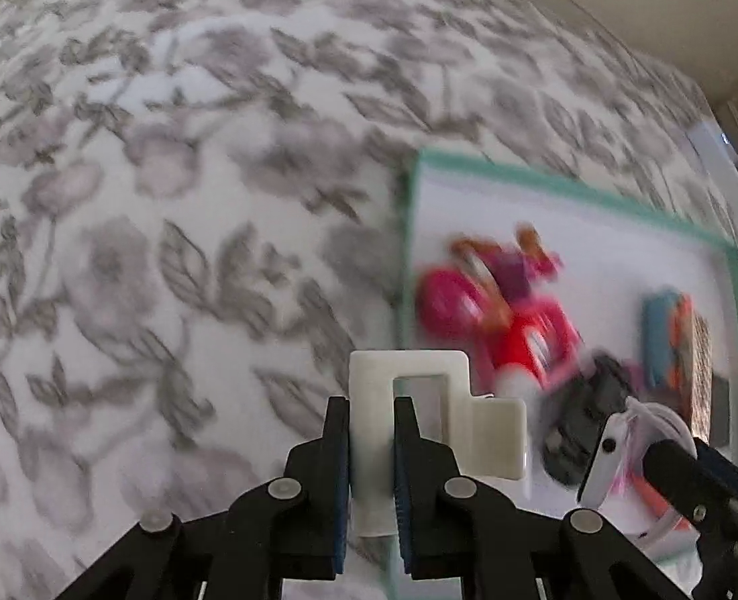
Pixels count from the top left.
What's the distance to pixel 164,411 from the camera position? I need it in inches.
7.2 in
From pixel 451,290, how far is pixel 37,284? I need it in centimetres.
23.5 cm
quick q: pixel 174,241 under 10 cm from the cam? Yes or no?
no
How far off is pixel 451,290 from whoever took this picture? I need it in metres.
0.181 m
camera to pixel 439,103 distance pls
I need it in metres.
0.266 m
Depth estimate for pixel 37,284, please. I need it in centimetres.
18.8 cm
